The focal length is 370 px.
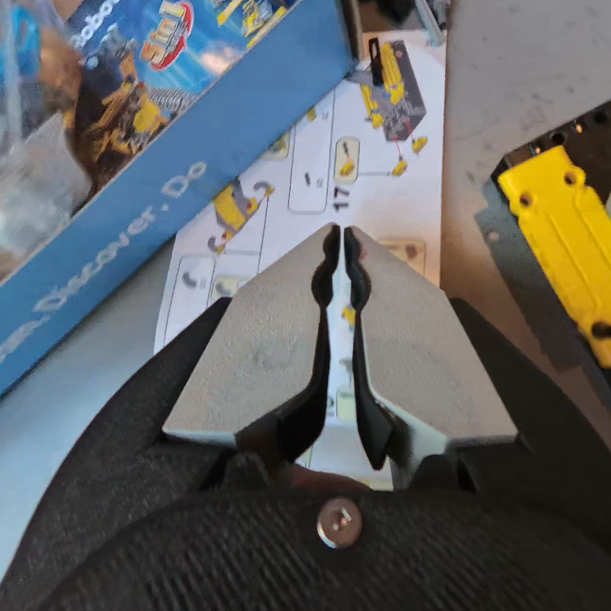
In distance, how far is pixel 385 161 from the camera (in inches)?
6.29

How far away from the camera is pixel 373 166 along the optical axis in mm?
161

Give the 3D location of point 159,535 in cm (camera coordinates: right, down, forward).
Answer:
(-1.8, 2.9, 5.5)

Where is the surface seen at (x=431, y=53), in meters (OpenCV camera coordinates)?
(0.059, -0.117, 0.151)

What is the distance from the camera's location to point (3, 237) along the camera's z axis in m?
0.131

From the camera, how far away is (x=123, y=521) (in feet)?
0.198

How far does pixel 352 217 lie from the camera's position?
16.3 cm

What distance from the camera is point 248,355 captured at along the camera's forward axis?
0.083 meters

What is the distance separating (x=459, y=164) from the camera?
0.499 feet

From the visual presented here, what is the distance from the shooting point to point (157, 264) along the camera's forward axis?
0.196 metres

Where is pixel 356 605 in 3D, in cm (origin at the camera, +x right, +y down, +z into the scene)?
(0.7, 3.4, 4.7)

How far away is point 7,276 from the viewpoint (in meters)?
0.146
